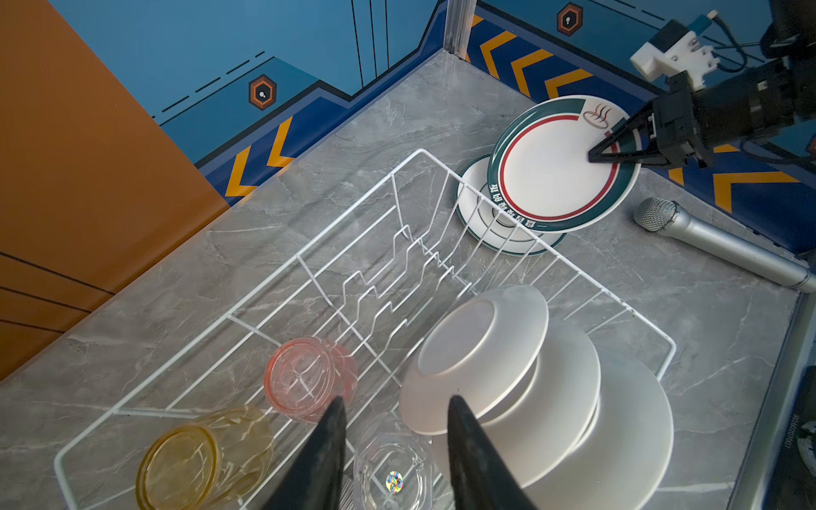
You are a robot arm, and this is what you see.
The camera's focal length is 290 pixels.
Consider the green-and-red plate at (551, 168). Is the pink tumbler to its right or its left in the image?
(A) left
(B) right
A
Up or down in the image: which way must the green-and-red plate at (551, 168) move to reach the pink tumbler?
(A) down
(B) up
A
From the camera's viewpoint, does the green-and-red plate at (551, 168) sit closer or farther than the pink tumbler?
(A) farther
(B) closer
A
